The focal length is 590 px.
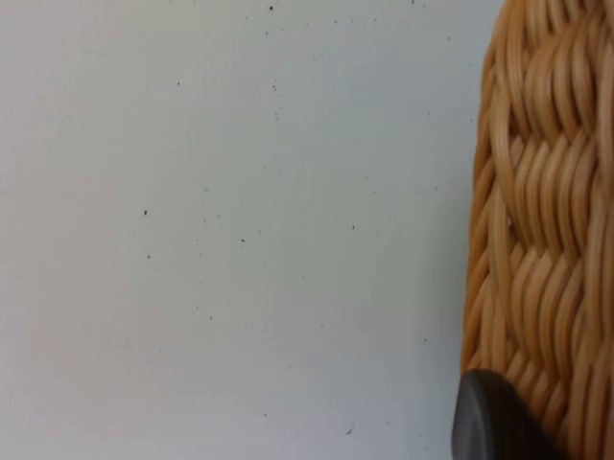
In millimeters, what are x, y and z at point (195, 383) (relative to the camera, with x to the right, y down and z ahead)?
(-41, 51, 211)

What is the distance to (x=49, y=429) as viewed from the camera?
186mm

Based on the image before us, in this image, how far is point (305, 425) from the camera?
235 mm

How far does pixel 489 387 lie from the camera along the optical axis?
10.6cm

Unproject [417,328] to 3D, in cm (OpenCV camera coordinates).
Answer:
(4.8, 3.9, 26.5)

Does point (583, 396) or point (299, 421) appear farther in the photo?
point (299, 421)

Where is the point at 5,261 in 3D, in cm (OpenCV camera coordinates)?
(-9.3, 0.6, 18.1)

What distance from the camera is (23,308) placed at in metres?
0.183

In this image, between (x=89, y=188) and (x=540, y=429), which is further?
(x=89, y=188)

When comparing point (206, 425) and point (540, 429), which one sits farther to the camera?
point (206, 425)

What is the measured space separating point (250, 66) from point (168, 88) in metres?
0.034

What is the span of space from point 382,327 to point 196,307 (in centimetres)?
8.5

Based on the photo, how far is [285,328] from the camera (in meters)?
0.229

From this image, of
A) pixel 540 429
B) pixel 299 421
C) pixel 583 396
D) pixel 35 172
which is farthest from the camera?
pixel 299 421

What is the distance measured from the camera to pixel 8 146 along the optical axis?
182 mm

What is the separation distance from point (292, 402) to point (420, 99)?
0.142 m

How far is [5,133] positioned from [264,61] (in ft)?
0.309

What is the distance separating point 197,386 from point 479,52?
20.0cm

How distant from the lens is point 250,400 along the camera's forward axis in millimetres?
222

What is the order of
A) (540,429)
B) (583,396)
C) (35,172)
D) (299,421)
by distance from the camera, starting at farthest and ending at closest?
1. (299,421)
2. (35,172)
3. (583,396)
4. (540,429)

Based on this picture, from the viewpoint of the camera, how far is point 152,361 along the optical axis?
20.3 cm

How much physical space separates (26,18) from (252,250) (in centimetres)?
10.6

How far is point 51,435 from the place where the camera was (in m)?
0.187
